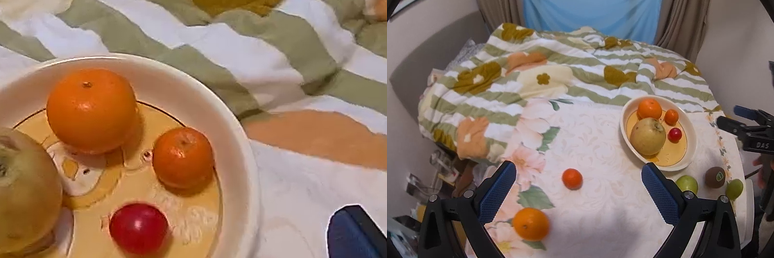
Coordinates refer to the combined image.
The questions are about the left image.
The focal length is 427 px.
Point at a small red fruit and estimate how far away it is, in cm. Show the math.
Location: (139, 230)
Opposite edges: (126, 204), (152, 255)
Size in the image = √((152 - 126)² + (255 - 204)²) = 57 px
Actual size ≈ 3.1 cm
Distance from the camera = focal length · actual size / size in the image = 427 · 3.1 / 57 = 23.2 cm
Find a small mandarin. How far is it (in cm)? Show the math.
Location: (183, 158)
Opposite edges: (153, 168), (213, 154)
Size in the image = √((213 - 153)² + (168 - 154)²) = 62 px
Actual size ≈ 3.7 cm
Distance from the camera = focal length · actual size / size in the image = 427 · 3.7 / 62 = 25.5 cm
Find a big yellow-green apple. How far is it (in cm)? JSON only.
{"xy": [2, 191], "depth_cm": 20.6}
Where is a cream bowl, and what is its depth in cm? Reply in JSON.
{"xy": [236, 142], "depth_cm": 25.1}
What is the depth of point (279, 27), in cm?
52.3
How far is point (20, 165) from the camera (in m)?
0.217
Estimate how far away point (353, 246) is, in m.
0.093
